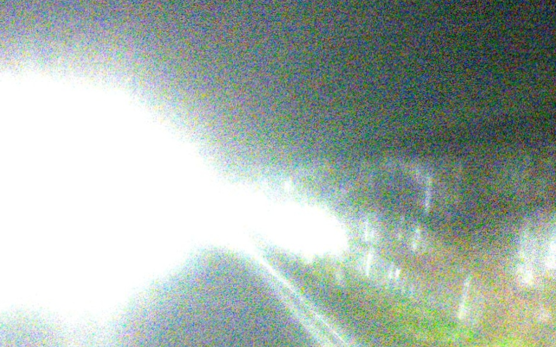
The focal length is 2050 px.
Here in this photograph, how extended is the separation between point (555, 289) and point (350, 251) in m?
19.5

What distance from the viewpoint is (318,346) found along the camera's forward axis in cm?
1926

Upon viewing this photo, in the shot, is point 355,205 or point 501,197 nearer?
point 501,197

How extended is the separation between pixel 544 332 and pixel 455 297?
17.4 feet

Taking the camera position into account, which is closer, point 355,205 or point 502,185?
point 502,185

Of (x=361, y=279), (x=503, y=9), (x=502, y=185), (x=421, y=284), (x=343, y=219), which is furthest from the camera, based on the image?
(x=503, y=9)

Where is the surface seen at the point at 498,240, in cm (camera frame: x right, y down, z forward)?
(194, 59, 1809)

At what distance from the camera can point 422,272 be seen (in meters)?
23.7

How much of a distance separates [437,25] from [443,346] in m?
43.9

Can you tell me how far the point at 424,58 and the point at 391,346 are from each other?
4400 centimetres

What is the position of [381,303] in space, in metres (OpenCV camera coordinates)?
(1.22, 1.52, 24.11)

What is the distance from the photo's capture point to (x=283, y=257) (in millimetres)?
34779

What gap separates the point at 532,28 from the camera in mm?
49766

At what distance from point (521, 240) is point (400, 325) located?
3.53 meters

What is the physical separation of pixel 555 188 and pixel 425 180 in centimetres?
938

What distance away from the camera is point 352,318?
882 inches

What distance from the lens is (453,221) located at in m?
21.9

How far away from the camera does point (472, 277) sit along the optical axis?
19.8 m

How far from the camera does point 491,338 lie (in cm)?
1748

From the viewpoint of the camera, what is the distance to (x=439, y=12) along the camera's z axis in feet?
201

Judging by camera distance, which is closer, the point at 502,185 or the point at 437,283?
the point at 502,185

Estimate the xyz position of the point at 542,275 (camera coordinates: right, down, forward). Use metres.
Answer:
(2.01, 0.77, 15.66)

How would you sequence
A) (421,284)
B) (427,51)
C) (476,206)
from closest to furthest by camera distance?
(476,206) < (421,284) < (427,51)
